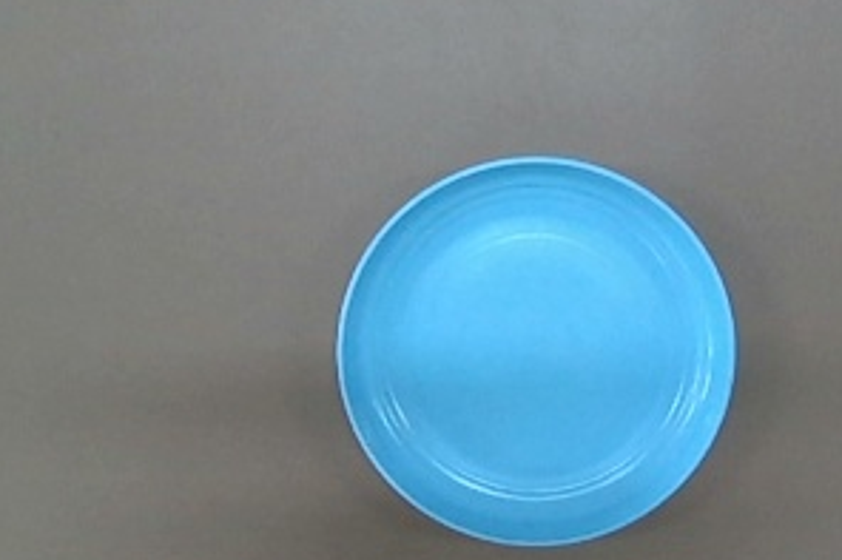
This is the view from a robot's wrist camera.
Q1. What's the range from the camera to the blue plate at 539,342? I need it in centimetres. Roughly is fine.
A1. The camera is 57 cm from the blue plate at 539,342.

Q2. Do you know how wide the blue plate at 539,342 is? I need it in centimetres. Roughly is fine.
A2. Somewhere near 20 cm.

